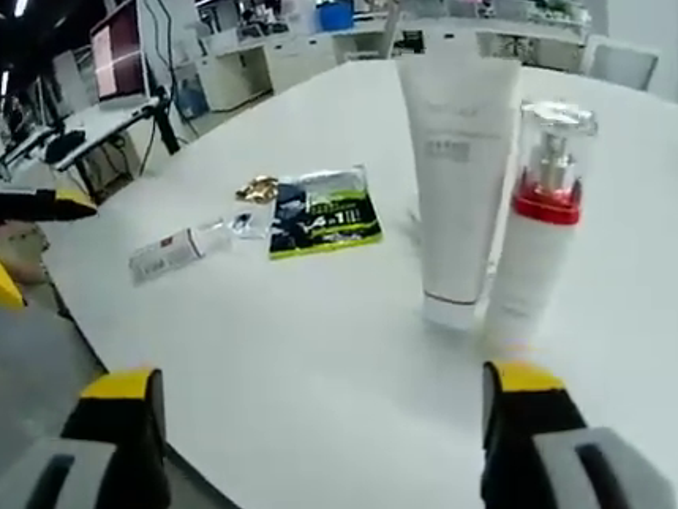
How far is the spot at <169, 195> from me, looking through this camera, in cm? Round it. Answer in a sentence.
The depth of the spot at <169, 195> is 50 cm.
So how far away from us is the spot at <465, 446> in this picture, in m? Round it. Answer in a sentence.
The spot at <465, 446> appears at a camera distance of 0.17 m.
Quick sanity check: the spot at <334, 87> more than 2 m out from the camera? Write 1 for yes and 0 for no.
0
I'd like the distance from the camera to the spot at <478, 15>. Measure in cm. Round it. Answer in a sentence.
In camera coordinates, the spot at <478, 15> has a depth of 304 cm.
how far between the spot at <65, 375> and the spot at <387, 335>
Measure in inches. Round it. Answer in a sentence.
The straight-line distance between the spot at <65, 375> and the spot at <387, 335> is 12 in.
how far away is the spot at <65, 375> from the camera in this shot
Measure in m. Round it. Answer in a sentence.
The spot at <65, 375> sits 0.22 m from the camera.
